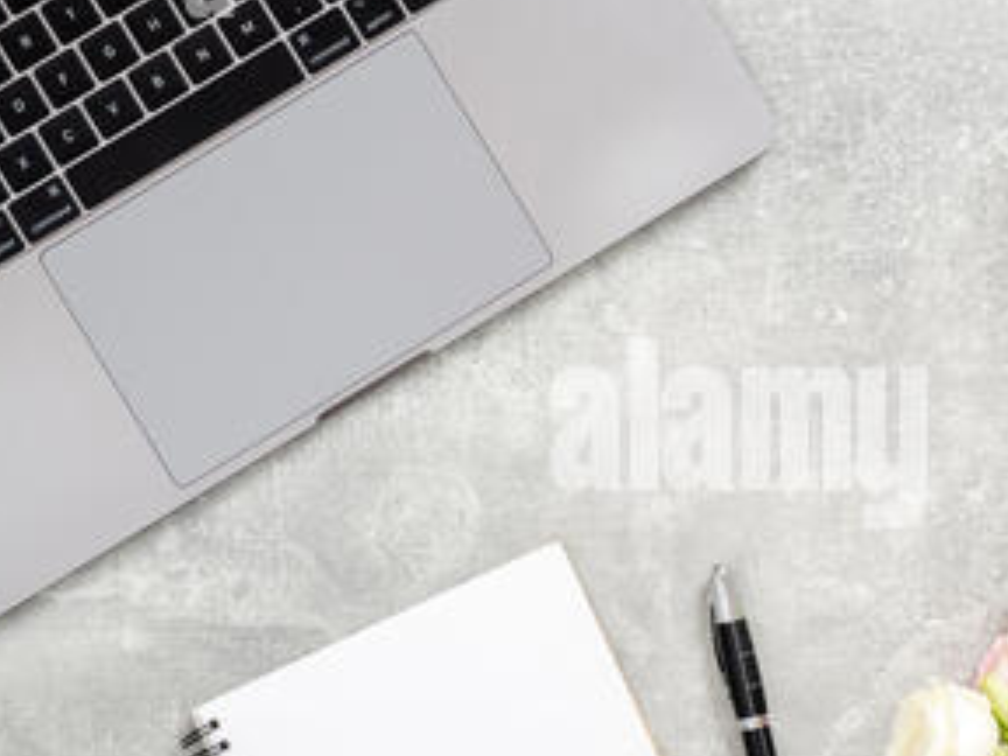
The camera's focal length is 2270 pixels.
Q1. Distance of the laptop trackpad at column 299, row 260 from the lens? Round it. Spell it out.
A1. Eighty-two centimetres

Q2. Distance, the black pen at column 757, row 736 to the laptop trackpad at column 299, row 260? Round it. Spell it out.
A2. Twenty-four centimetres

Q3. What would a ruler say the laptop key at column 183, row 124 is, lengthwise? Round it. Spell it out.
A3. Nine centimetres

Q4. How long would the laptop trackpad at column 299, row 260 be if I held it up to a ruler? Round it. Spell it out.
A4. Sixteen centimetres

